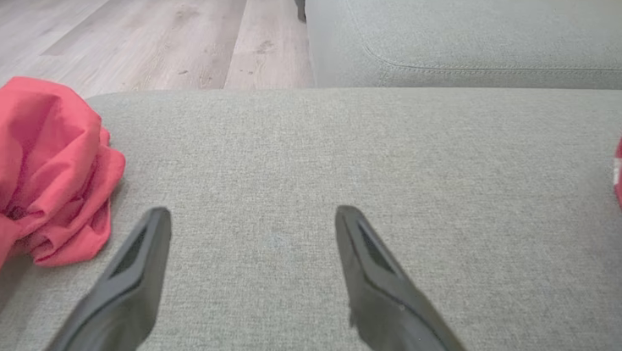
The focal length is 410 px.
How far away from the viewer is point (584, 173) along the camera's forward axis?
0.29 metres

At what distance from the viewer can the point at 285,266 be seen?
21.9 cm

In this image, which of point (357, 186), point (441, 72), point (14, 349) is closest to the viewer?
point (14, 349)

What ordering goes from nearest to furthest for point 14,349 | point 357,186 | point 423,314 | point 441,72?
point 423,314, point 14,349, point 357,186, point 441,72

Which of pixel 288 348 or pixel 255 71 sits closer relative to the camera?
pixel 288 348

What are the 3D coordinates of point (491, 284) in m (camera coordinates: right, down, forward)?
(0.089, 0.054, 0.216)

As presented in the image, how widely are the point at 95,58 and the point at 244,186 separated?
1.44 meters

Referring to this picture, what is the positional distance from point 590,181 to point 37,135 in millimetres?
354

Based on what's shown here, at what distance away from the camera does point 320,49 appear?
37.08 inches

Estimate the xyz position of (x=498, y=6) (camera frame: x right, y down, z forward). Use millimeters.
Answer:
(287, -262, 686)

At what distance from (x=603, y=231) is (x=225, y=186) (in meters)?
0.22

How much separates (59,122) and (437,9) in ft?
1.97

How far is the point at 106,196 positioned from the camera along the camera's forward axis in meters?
0.24

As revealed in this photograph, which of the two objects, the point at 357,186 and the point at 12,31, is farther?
the point at 12,31

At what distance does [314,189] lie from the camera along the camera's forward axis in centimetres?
27.0

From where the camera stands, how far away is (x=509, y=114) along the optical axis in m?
0.37

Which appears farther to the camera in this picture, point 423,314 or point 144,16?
point 144,16

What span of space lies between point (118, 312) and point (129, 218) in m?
0.19

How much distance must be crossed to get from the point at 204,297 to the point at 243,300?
0.79 inches

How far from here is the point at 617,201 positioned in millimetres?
270

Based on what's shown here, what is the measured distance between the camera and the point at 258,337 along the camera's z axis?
0.609ft

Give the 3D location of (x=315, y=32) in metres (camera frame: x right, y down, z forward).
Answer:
(0.008, -0.365, 1.079)

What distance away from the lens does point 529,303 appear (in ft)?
0.68
